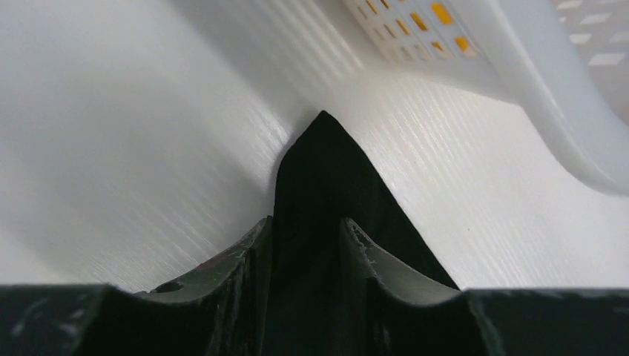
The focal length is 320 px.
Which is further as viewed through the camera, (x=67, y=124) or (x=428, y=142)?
(x=428, y=142)

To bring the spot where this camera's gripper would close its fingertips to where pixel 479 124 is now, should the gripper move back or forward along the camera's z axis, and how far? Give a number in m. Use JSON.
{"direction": "forward", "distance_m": 0.025}

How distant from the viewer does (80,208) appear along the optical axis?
127mm

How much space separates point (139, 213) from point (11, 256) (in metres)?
0.048

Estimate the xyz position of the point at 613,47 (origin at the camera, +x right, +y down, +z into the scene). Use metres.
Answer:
(0.089, -0.039, 0.095)

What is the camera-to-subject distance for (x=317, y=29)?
0.468 feet

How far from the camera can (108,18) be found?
121 millimetres

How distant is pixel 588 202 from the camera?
207 mm

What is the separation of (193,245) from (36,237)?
59 millimetres

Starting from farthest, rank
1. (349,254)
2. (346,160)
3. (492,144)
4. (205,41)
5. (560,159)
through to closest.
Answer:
1. (492,144)
2. (346,160)
3. (205,41)
4. (349,254)
5. (560,159)

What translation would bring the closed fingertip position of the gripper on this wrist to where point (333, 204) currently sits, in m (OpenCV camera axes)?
(0.013, -0.009, 0.003)

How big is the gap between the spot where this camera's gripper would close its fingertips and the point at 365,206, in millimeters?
31

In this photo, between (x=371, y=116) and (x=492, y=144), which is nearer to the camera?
(x=371, y=116)

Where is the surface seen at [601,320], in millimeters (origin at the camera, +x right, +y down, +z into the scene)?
(29, 14, 32)

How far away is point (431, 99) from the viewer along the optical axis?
0.537 feet

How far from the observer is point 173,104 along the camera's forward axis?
0.430ft

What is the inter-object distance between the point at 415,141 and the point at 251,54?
90mm

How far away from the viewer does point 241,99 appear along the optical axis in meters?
0.138

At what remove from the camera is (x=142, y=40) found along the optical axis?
0.409 ft

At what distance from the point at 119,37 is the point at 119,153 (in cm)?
4.5

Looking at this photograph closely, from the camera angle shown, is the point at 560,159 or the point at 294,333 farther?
the point at 294,333

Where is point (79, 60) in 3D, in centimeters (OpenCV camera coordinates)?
(-8.9, -4.5, 12.0)

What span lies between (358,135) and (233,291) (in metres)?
0.103

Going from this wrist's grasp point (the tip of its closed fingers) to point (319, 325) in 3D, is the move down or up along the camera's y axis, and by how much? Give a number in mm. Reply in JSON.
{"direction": "down", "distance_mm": 52}

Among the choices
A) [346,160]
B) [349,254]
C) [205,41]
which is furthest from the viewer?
[346,160]

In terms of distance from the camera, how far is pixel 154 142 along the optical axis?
0.131 metres

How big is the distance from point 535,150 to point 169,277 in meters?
0.210
